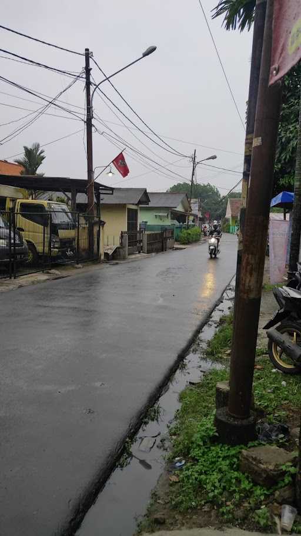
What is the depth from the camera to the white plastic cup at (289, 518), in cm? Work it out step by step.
Edges: (290, 505), (283, 529)
Real size parallel to the image plane ≈ 14.7 cm
Apparent size = √((290 − 283)² + (529 − 505)²) = 25 px
Focal length ≈ 400 px
Distance = focal length × real size ÷ apparent size = 400 × 14.7 ÷ 25 = 235.2 cm
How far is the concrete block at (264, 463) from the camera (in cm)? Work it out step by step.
Edges: (239, 461), (295, 461)
Real size parallel to the image plane ≈ 37.5 cm
Apparent size = 295 − 239 = 56 px
Distance = focal length × real size ÷ apparent size = 400 × 37.5 ÷ 56 = 267.9 cm
